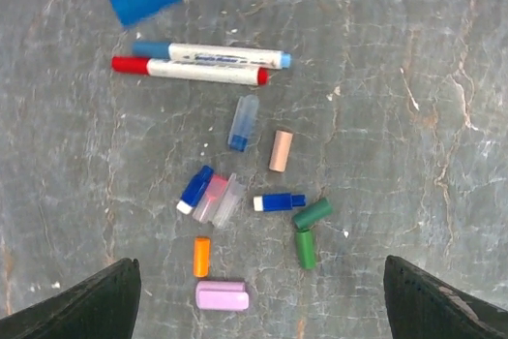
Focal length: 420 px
### How far am I from the orange pen, measured at the fingertips? I need it in centimeters. Roughly is fine.
20cm

### How far am I from the blue cap at 143,48, measured at the fingertips? I need it in centimeters. Roughly is fine.
24cm

